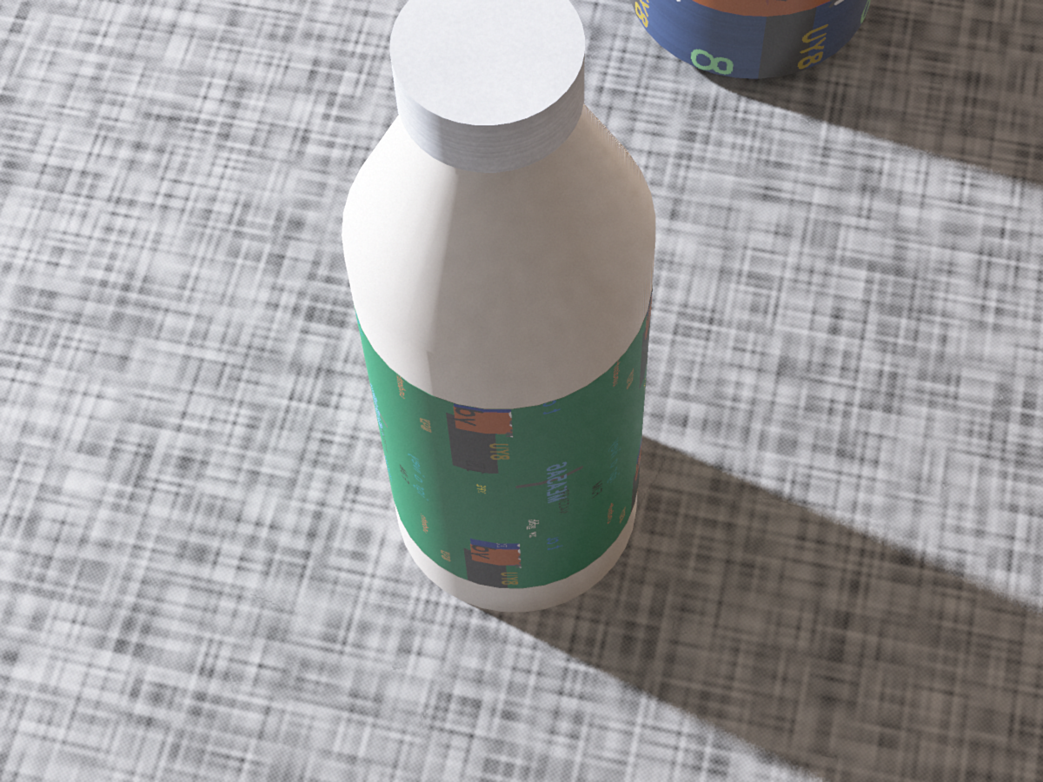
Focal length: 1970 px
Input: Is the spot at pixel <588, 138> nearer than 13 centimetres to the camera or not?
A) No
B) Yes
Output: A
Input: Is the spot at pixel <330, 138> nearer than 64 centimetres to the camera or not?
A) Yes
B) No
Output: A
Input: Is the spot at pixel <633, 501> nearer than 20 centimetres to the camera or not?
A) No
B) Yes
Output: A
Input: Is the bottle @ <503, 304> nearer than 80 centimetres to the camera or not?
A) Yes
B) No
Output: A
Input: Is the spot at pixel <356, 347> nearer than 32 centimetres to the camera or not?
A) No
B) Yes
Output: A
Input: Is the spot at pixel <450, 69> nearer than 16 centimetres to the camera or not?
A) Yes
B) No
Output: B
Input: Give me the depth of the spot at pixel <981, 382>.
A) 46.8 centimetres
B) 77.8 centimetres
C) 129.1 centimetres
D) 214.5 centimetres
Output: A
